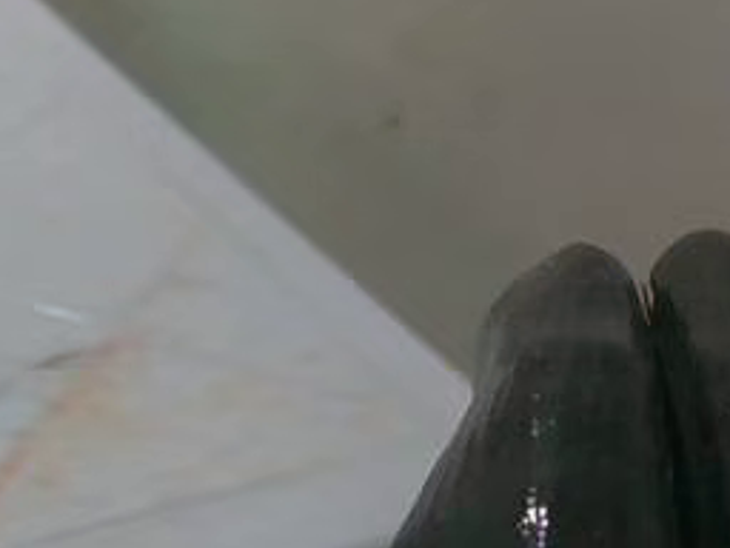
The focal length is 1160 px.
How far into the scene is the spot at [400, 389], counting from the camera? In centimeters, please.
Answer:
Maybe 38.6 centimeters.
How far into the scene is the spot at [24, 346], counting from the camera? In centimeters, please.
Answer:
Maybe 39.2 centimeters.
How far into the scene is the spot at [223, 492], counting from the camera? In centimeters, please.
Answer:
Maybe 33.1 centimeters.
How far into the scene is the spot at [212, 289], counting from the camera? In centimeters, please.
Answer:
Maybe 43.8 centimeters.
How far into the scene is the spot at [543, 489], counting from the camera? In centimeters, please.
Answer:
Maybe 6.4 centimeters.
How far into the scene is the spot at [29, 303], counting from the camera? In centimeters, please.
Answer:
Maybe 41.7 centimeters.
